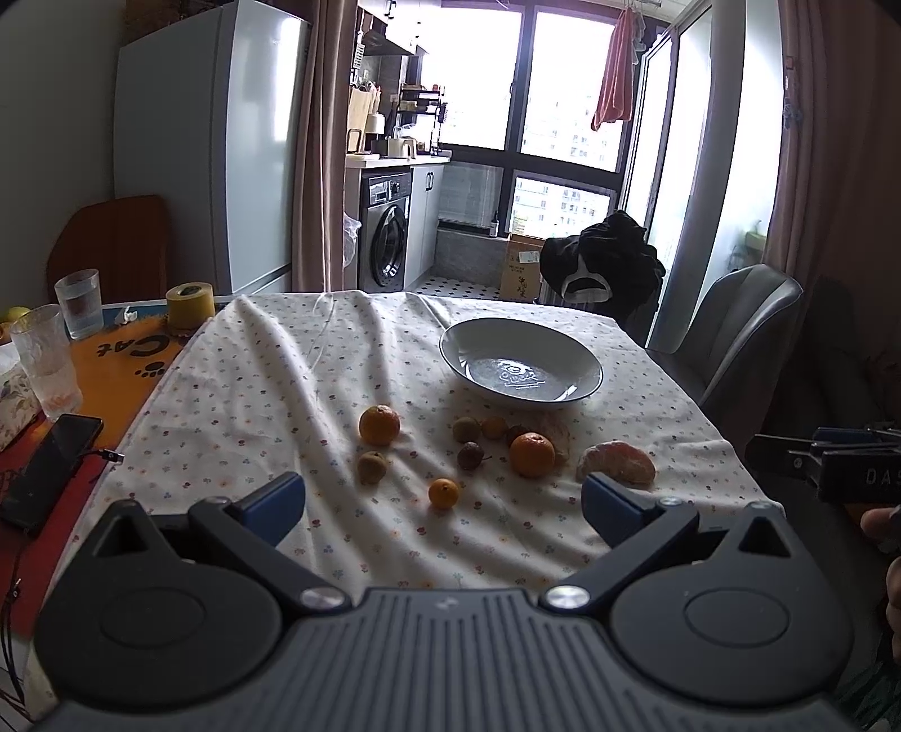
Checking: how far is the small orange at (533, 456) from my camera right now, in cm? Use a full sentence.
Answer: The small orange at (533, 456) lies at roughly 35.3 centimetres from the camera.
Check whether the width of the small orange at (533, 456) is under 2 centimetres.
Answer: No
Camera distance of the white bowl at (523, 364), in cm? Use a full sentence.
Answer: The estimated depth of the white bowl at (523, 364) from the camera is 53.1 centimetres.
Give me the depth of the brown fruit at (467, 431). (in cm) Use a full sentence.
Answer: From the lens, the brown fruit at (467, 431) is about 39.0 centimetres away.
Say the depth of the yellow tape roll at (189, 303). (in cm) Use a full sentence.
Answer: The distance between the lens and the yellow tape roll at (189, 303) is 52.0 centimetres.
